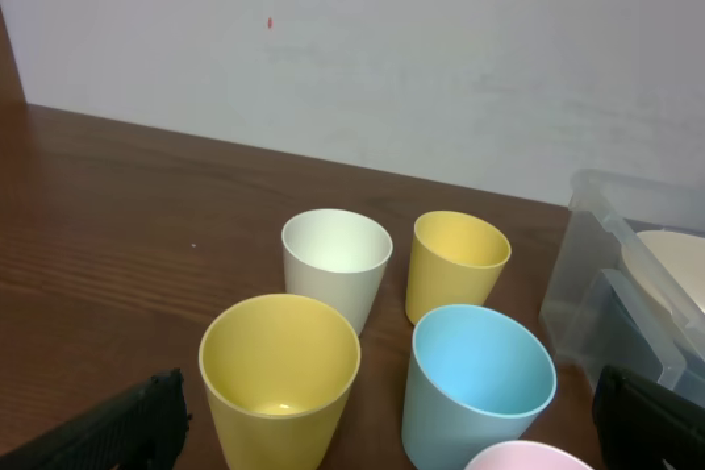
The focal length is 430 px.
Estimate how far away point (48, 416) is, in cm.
24.3
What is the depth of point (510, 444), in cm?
20.0
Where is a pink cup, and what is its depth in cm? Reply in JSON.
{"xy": [505, 453], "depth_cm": 20.0}
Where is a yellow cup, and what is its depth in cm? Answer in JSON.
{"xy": [462, 248], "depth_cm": 35.8}
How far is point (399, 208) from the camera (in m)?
0.526
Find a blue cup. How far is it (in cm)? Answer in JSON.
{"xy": [482, 375], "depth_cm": 27.1}
